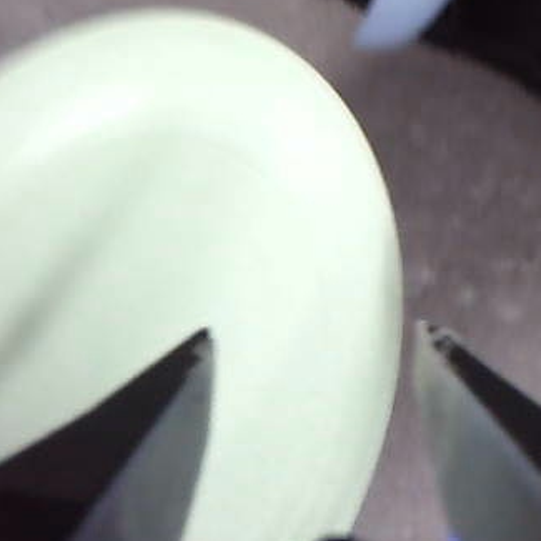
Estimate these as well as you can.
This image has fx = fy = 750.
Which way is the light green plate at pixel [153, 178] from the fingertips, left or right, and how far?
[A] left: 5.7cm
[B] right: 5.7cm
A
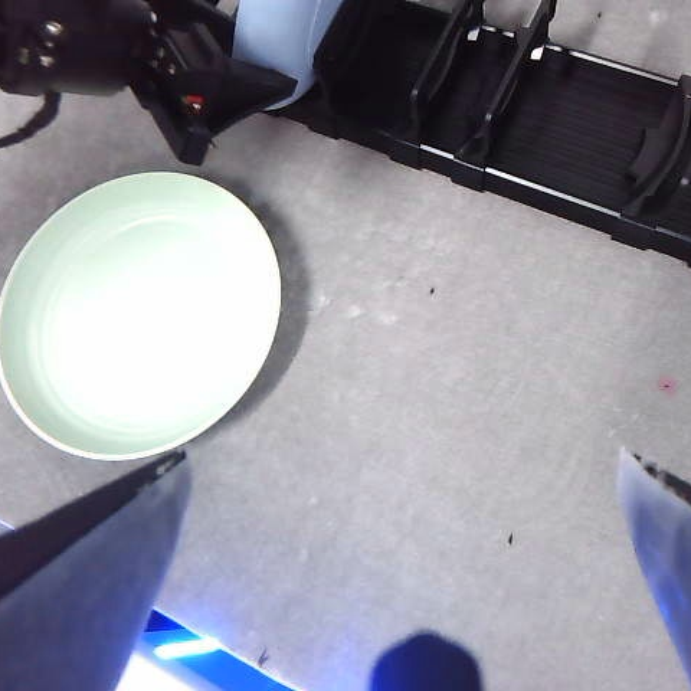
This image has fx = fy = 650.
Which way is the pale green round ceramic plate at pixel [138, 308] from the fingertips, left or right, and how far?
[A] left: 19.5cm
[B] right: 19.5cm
A
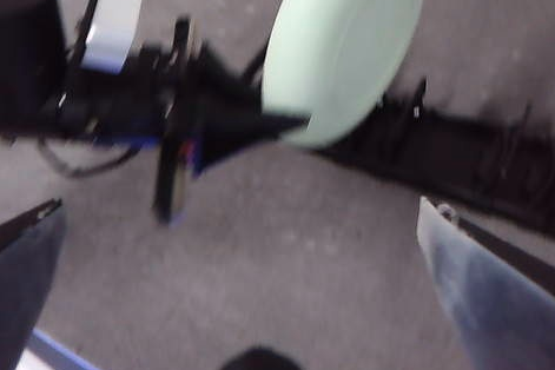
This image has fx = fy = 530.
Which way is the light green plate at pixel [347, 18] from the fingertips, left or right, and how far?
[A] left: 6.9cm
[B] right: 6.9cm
B
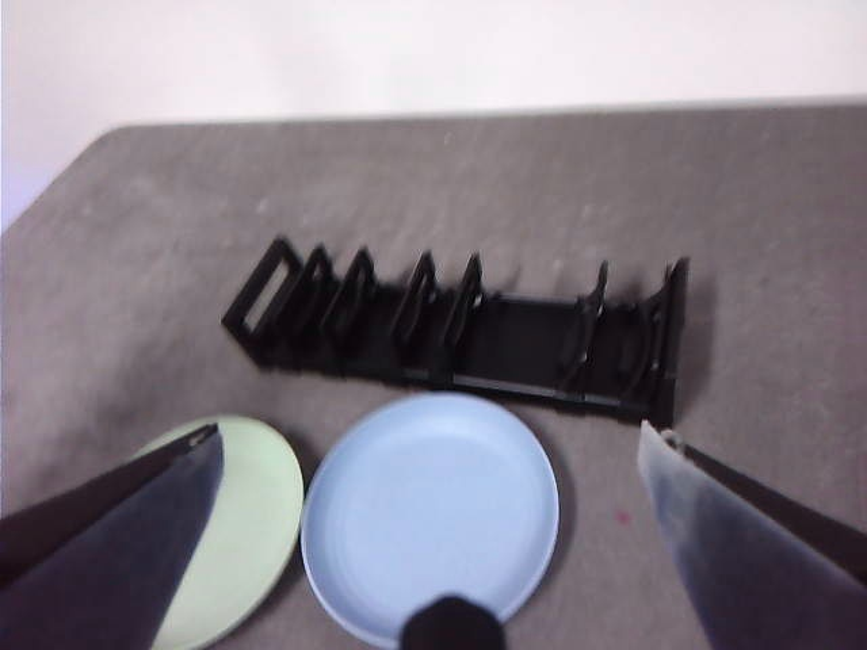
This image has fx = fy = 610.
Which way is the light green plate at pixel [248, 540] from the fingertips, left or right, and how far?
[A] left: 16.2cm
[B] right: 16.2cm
A
